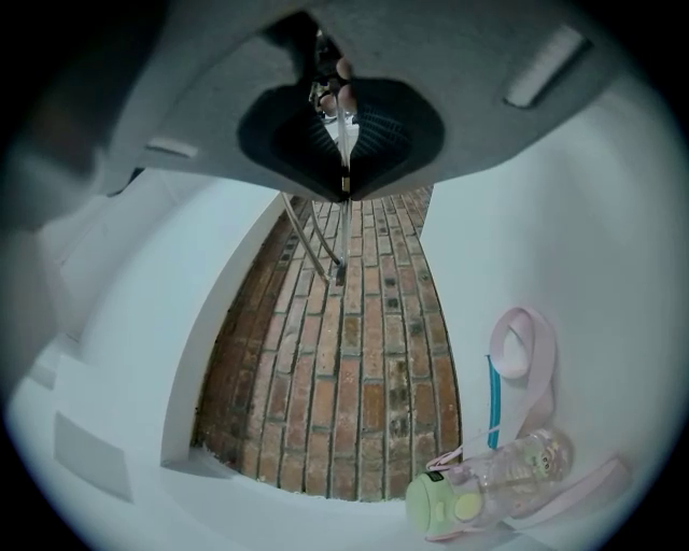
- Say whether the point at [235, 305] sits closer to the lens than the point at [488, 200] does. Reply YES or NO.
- NO
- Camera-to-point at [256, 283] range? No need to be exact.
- about 61 centimetres
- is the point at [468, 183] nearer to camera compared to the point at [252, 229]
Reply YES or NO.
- YES
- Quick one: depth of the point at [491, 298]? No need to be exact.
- about 24 centimetres
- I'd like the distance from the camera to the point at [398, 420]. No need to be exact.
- about 29 centimetres
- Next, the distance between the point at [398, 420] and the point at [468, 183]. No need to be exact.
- about 57 centimetres
